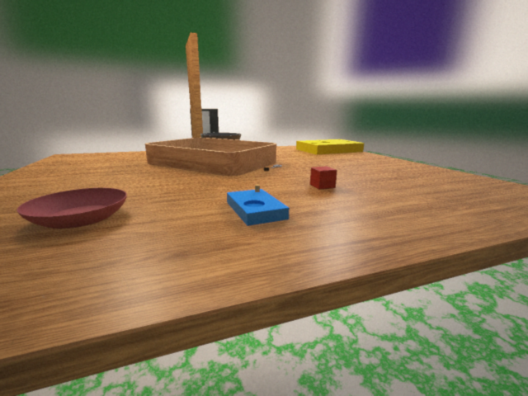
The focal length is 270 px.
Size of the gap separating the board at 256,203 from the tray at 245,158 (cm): 17.6
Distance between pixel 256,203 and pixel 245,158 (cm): 25.1
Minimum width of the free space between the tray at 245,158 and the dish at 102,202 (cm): 23.7
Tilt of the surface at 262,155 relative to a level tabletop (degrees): 90
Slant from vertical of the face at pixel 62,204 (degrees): 47
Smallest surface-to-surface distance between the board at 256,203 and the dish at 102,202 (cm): 14.3
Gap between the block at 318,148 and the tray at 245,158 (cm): 19.9
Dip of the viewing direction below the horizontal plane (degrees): 18
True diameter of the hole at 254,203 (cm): 3.0
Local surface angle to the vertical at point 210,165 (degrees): 0
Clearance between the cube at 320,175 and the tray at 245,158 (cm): 16.6
